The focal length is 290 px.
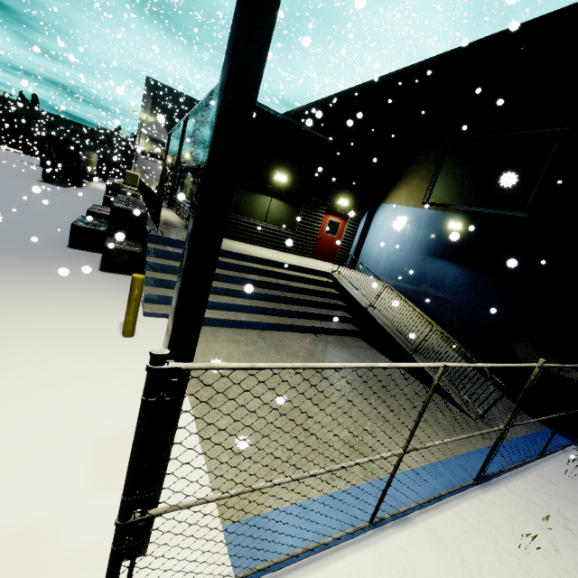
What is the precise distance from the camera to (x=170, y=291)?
7.13 metres

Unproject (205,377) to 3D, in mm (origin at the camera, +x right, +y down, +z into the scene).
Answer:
(-1445, 1539, 5000)

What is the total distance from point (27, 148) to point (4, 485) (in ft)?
177

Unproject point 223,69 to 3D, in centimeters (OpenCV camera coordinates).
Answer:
(-35, -117, 155)

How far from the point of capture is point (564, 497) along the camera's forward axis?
4.83 metres

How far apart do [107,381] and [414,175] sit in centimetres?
1352

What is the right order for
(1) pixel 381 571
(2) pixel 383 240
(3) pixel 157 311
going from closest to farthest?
(1) pixel 381 571, (3) pixel 157 311, (2) pixel 383 240

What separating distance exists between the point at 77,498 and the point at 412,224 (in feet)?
43.3

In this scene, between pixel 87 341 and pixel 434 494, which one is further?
pixel 87 341

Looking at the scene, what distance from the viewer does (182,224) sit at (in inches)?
476

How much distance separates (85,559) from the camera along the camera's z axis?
218 centimetres

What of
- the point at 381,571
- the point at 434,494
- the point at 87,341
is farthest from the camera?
the point at 87,341

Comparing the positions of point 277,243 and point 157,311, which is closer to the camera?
point 157,311

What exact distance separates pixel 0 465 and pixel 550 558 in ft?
20.3

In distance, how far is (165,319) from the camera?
6.41 m

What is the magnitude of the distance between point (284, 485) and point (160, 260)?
622cm

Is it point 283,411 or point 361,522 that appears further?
point 283,411

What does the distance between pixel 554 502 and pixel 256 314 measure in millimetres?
6747

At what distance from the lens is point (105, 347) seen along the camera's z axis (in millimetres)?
4773

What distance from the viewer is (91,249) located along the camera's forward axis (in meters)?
9.46

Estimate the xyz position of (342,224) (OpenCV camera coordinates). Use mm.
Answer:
(2653, -3187, 14266)

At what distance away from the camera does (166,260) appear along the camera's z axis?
309 inches

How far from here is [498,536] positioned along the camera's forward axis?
3660 millimetres
